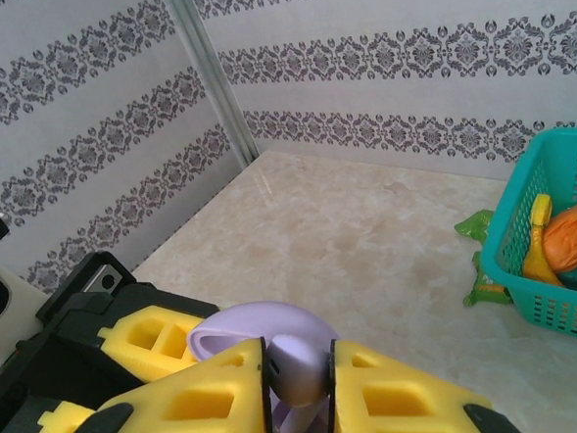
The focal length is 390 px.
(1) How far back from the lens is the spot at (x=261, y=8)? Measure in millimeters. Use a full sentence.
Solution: The range from the camera to the spot at (x=261, y=8) is 653 mm.
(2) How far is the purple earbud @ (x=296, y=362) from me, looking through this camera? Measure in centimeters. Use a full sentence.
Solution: The camera is separated from the purple earbud @ (x=296, y=362) by 8.3 cm.
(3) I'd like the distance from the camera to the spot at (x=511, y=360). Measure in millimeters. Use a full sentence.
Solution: In camera coordinates, the spot at (x=511, y=360) has a depth of 386 mm.
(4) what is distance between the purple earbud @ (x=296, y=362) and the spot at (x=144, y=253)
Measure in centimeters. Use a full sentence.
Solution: The vector from the purple earbud @ (x=296, y=362) to the spot at (x=144, y=253) has a length of 77.4 cm.
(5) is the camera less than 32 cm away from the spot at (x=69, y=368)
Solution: yes
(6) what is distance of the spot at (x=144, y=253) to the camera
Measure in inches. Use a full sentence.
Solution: The distance from the camera to the spot at (x=144, y=253) is 31.4 in.
